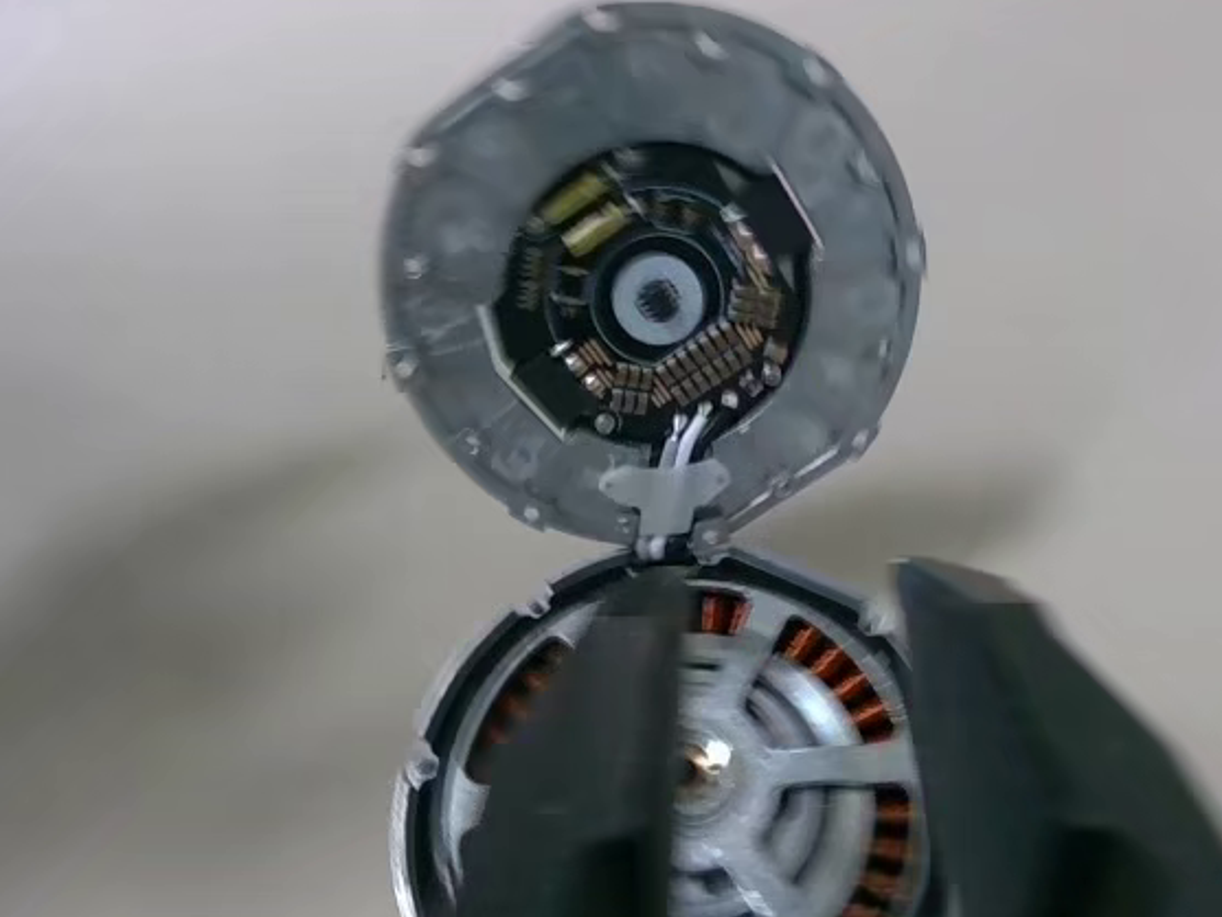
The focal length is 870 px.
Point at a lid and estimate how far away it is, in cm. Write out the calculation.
Location: (654, 255)
Opposite edges: (439, 441), (869, 118)
Span in the image = sqrt((869 - 439)^2 + (441 - 118)^2) = 538 px
Physical span ≈ 7.5 cm
Depth = focal length * physical span / span in the image = 870 * 7.5 / 538 = 12.1 cm
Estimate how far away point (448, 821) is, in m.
0.121
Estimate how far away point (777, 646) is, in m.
0.124
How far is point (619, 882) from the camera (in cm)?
6.4
